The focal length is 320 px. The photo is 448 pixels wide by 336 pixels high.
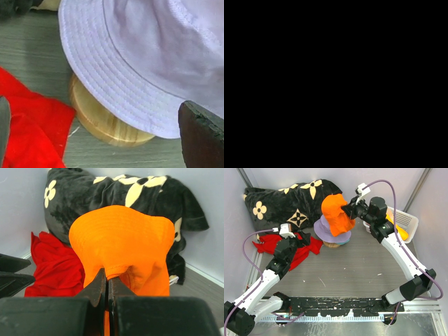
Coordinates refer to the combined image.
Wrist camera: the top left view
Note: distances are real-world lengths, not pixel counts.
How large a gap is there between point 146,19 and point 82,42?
0.068 m

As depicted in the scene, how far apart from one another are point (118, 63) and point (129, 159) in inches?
6.88

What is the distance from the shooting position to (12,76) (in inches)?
16.14

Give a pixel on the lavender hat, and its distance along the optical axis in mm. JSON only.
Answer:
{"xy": [161, 29], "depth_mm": 278}

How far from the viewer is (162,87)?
1.027 ft

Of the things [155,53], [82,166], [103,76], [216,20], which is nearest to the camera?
[216,20]

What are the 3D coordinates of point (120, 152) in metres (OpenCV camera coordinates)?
(0.010, 0.092, 0.438)

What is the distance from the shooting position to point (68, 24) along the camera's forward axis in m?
0.319

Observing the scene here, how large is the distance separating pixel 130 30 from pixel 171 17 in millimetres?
46

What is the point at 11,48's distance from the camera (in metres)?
0.446

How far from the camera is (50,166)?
0.365 meters

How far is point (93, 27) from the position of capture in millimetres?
317

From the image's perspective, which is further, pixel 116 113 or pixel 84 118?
pixel 84 118

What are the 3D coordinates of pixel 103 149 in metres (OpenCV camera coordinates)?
(-0.012, 0.086, 0.430)

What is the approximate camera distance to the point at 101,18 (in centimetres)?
31.6

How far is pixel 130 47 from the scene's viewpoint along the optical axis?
0.994 feet

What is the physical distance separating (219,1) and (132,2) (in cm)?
7.5

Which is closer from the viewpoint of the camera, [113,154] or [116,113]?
[116,113]
